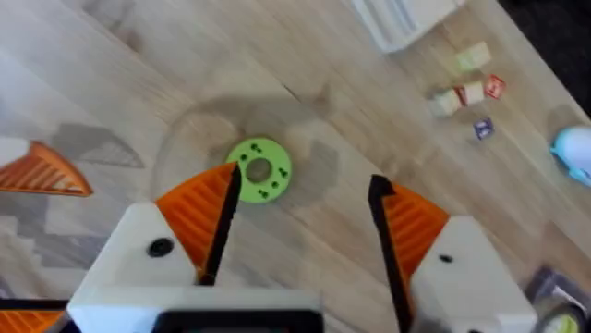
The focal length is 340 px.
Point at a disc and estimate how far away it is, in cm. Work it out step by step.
Position in the image: (259, 154)
Endpoints: (251, 139), (272, 200)
Size in pixels = sqrt((272 - 251)^2 + (200 - 139)^2) = 65 px
Physical size ≈ 8.7 cm
Distance from the camera = focal length * physical size / size in pixels = 340 * 8.7 / 65 = 45.5 cm
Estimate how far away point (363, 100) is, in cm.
49.1
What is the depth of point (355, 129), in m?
0.494
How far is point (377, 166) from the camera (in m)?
0.511
